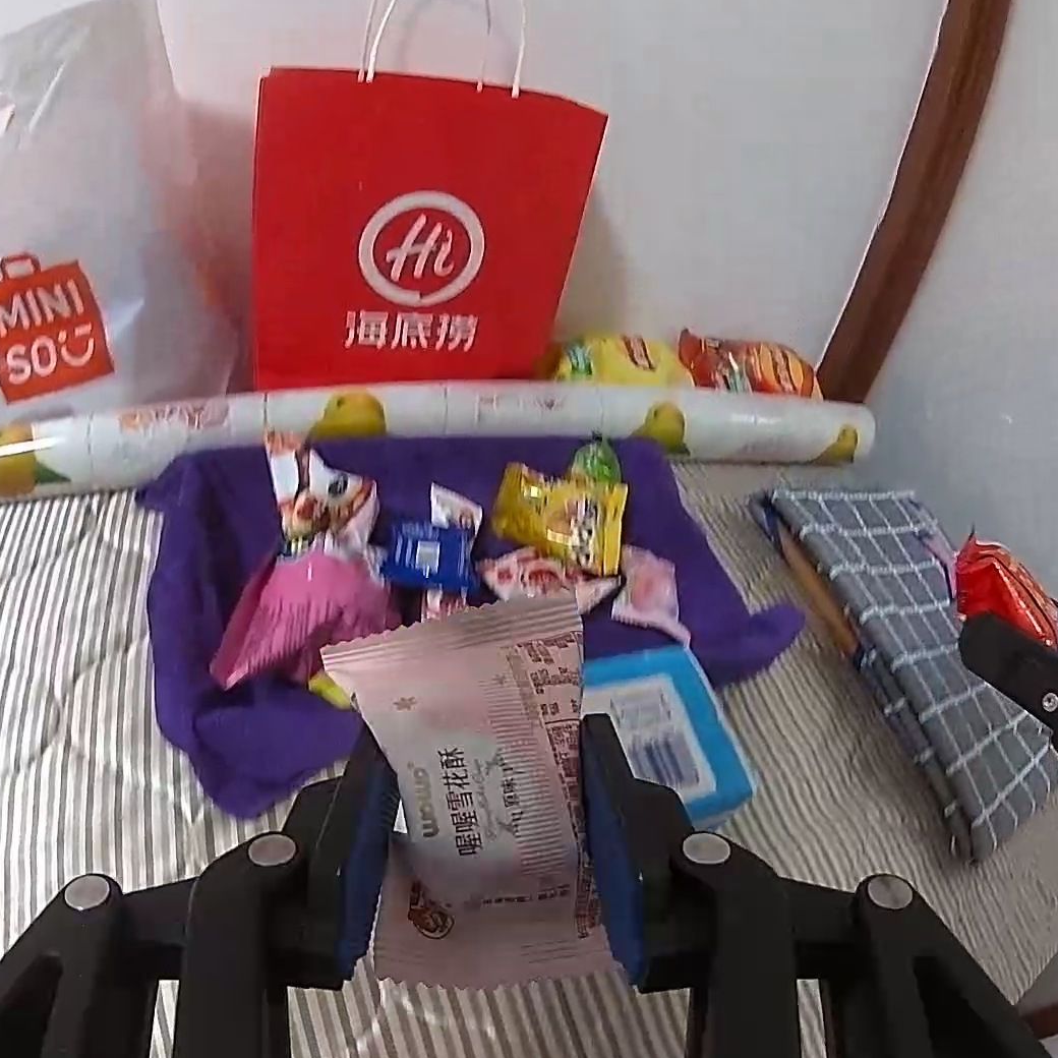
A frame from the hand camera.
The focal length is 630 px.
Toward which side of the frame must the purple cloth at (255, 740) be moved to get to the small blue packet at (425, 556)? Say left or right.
right
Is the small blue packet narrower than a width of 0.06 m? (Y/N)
Y
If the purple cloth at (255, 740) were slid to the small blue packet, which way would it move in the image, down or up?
up
